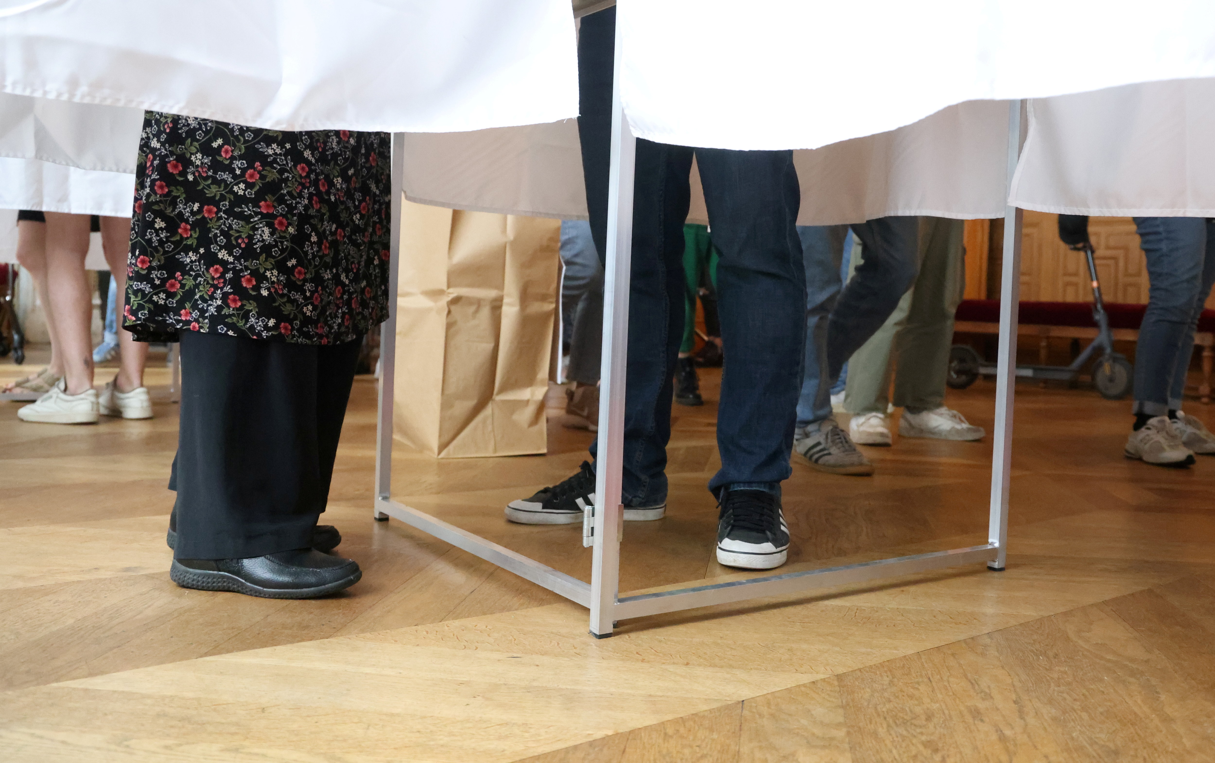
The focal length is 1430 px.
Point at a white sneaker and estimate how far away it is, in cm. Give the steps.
Position in the image: (938, 425)
Opposite edges: (899, 422), (985, 432)
Apparent size = sqrt((985 - 899)^2 + (432 - 422)^2) = 87 px
True size: about 21.9 cm
Depth = focal length * true size / apparent size = 1430 * 21.9 / 87 = 360.0 cm
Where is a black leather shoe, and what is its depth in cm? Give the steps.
Position in the image: (269, 575)
Opposite edges: (169, 575), (361, 575)
Apparent size = 361 - 169 = 192 px
True size: about 26.5 cm
Depth = focal length * true size / apparent size = 1430 * 26.5 / 192 = 197.4 cm
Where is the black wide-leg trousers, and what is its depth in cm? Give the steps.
Position in the image: (256, 441)
Opposite edges: (225, 558), (281, 341)
Apparent size = sqrt((281 - 225)^2 + (558 - 341)^2) = 224 px
True size: about 30.5 cm
Depth = focal length * true size / apparent size = 1430 * 30.5 / 224 = 194.7 cm
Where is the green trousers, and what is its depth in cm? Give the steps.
Position in the image: (915, 329)
Opposite edges: (879, 412), (959, 220)
Apparent size = sqrt((959 - 879)^2 + (412 - 220)^2) = 208 px
True size: about 52.0 cm
Depth = focal length * true size / apparent size = 1430 * 52.0 / 208 = 357.5 cm
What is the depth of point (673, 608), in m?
1.923
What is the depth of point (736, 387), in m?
2.172
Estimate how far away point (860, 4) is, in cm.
165.9
